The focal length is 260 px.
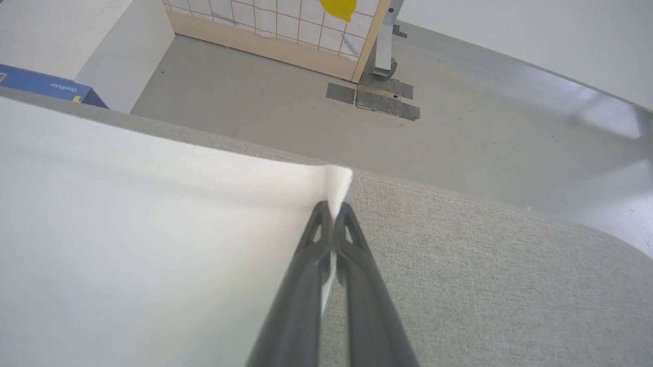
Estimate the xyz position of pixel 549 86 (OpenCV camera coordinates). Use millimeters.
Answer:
(687, -300, 784)

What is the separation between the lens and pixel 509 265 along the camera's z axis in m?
0.18

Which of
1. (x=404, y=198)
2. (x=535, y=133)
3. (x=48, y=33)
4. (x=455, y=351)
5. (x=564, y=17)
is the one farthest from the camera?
(x=535, y=133)

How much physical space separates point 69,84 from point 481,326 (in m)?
0.59

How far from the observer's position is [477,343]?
0.486 ft

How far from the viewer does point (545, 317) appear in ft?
0.54

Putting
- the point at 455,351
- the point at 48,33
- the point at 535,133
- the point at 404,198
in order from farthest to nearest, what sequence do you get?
the point at 535,133, the point at 48,33, the point at 404,198, the point at 455,351

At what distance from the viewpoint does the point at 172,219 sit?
0.534ft

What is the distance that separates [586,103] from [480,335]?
1.03 metres

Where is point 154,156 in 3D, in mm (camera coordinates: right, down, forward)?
(-113, -18, 167)

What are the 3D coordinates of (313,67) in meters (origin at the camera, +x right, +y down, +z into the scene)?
(-0.031, -0.278, 0.622)

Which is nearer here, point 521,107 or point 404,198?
point 404,198

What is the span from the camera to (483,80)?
2.414ft

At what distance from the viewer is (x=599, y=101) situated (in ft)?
2.65

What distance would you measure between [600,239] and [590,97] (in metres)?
0.90

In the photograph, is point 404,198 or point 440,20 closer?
point 404,198

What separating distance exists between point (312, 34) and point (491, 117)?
50.9 cm

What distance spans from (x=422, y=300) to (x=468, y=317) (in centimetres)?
3.1

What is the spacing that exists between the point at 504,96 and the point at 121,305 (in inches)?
35.88

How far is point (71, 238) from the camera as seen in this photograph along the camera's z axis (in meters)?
0.15

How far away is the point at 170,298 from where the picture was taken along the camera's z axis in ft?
0.48

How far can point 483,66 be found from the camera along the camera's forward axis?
0.76 metres

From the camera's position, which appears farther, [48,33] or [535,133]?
[535,133]
